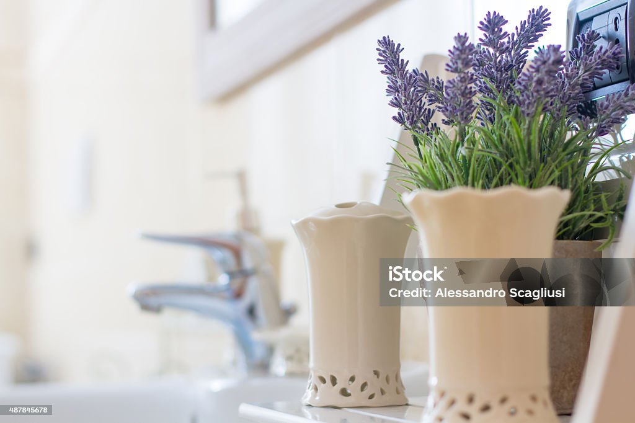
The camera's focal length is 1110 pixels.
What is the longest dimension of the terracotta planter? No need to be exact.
9 centimetres

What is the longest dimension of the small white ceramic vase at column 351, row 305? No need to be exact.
12 centimetres

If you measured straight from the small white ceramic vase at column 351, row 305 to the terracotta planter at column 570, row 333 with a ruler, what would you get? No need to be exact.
13 centimetres

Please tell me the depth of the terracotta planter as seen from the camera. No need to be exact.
56 centimetres

